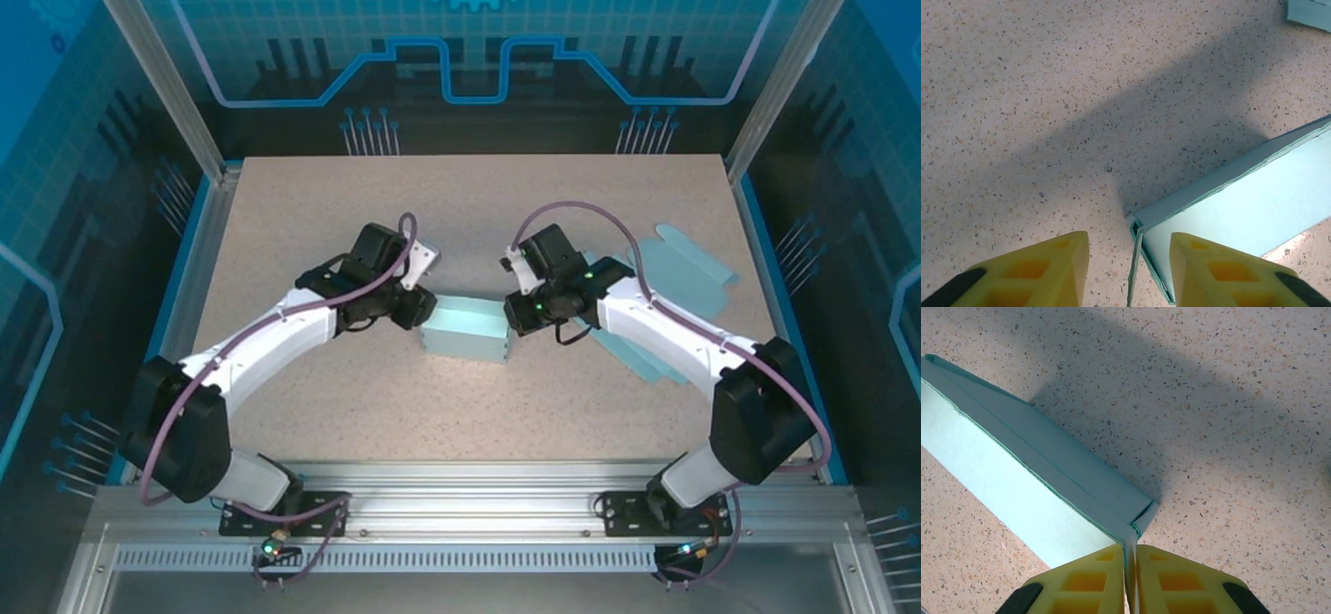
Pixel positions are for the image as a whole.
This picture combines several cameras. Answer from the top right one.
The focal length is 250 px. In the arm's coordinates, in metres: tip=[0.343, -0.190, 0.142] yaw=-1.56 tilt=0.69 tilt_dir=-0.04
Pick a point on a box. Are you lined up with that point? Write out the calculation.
Box: pixel (1241, 205)
Where the gripper would land if lowered straight down: (1123, 223)
Offset right in the image ~ 0.055 m
Offset up in the image ~ 0.015 m
Image right, in the arm's axes = (cos(yaw), sin(yaw)) = (cos(-1.56), sin(-1.56)) = (0.011, -1.000)
Image up, in the arm's axes = (-sin(yaw), cos(yaw)) = (1.000, 0.011)
Move = offset right * image right + offset up * image up = 0.055 * (0.011, -1.000) + 0.015 * (1.000, 0.011) = (0.016, -0.055) m
New position = tip + move = (0.343, -0.190) + (0.016, -0.055) = (0.359, -0.245) m
Length of the move = sqrt(0.016**2 + (-0.055)**2) = 0.057 m
Lined up (within 0.02 m)? 0.057 >= 0.02, so no
